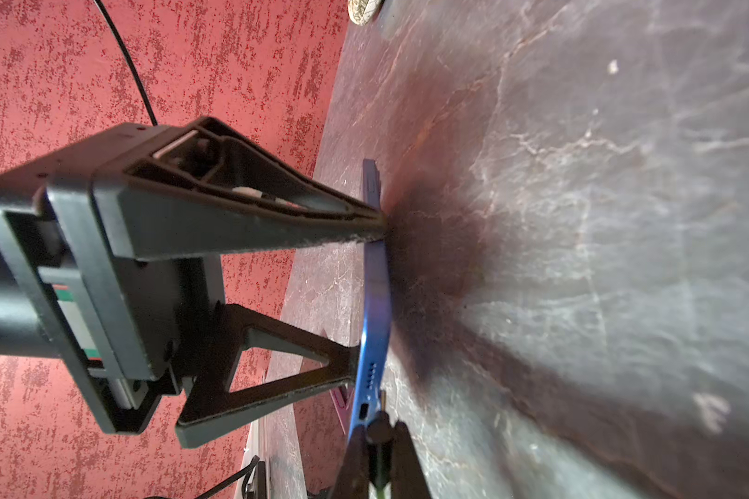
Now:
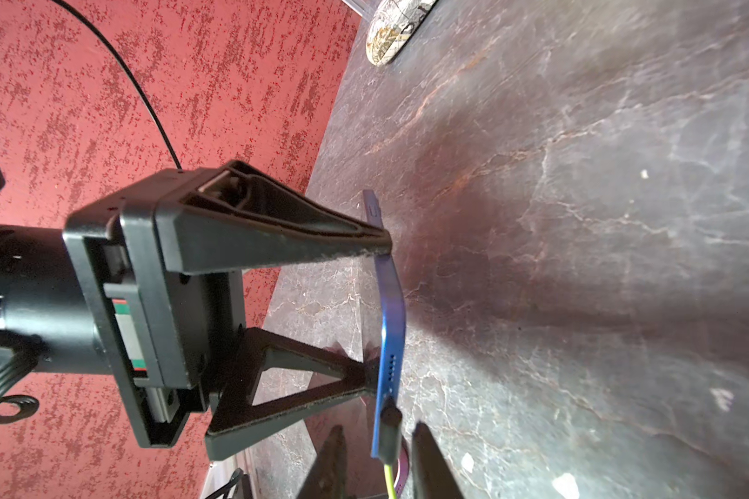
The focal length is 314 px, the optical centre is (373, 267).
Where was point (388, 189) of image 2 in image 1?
[367, 158]
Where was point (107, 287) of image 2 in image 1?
moved
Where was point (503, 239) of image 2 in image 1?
[455, 196]
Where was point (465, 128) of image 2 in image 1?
[430, 68]
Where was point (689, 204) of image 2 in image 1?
[673, 95]
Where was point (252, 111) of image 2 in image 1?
[254, 100]
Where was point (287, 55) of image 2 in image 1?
[285, 35]
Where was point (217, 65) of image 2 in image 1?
[216, 57]
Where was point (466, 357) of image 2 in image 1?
[417, 345]
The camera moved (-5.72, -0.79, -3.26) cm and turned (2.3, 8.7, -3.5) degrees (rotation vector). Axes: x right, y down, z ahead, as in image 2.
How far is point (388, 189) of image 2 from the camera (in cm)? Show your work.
In image 1: (367, 158)
Lens distortion: small, but non-square pixels can throw off triangulation
Estimated depth ≈ 30.8 cm
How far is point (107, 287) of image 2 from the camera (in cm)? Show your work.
In image 1: it moved, so can't triangulate
Estimated depth ≈ 9.9 cm
